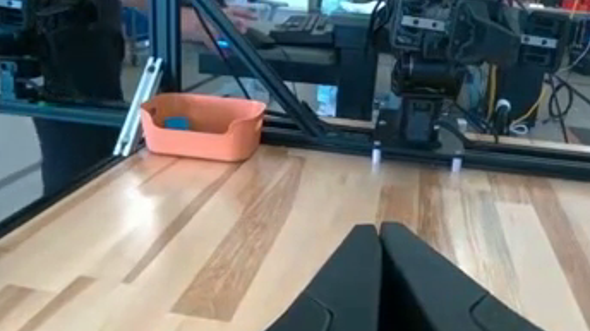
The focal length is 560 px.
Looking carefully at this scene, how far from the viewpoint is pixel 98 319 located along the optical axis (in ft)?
1.275

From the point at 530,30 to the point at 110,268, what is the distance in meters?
0.475

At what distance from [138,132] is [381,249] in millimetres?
711

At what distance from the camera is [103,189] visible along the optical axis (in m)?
0.610

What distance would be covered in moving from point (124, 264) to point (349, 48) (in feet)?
2.784

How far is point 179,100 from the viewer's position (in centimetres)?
79.6

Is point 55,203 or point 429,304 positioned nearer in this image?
point 429,304

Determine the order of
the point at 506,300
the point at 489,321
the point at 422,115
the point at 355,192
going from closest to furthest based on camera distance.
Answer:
the point at 489,321 → the point at 506,300 → the point at 355,192 → the point at 422,115

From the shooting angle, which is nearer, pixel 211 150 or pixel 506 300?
pixel 506 300

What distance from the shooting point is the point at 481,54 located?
540mm

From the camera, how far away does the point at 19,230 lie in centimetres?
51.0

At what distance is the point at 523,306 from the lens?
1.418ft

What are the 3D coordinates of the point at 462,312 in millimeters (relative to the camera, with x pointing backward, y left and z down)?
(-69, -21, 18)

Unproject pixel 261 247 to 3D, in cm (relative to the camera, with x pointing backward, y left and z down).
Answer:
(-50.2, 2.9, 7.3)

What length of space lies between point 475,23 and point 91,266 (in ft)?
1.366

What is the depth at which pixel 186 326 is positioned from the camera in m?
0.387

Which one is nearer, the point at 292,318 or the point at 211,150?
the point at 292,318

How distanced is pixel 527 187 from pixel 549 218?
9.4 centimetres

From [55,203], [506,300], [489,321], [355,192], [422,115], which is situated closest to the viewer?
[489,321]

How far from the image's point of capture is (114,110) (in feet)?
2.769

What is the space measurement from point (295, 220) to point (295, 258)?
79mm

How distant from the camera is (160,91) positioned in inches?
31.88

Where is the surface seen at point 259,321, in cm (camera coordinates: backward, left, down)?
(-39.8, 2.5, 11.0)
